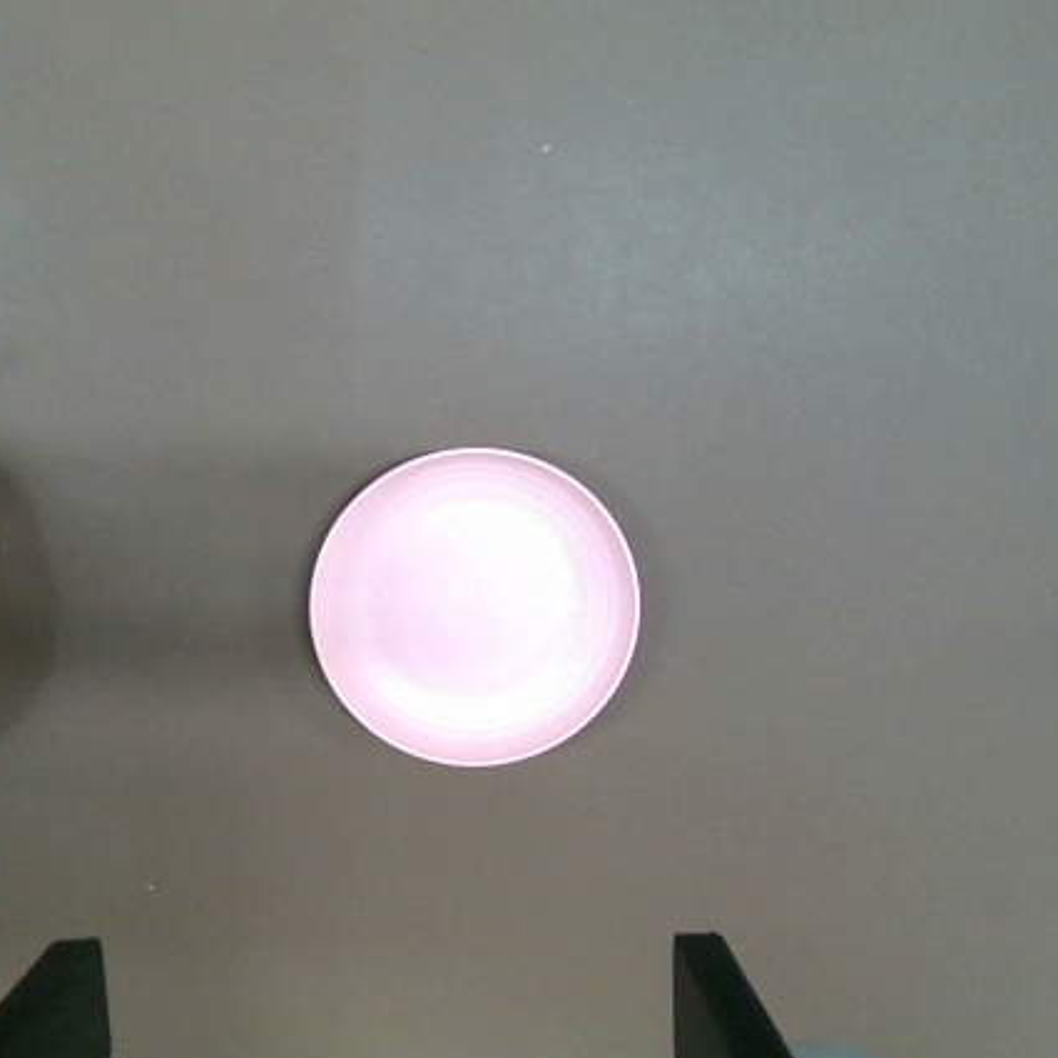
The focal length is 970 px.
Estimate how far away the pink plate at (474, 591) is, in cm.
57.4
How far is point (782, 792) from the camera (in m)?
0.621
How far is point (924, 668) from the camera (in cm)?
60.0
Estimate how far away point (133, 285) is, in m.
0.549
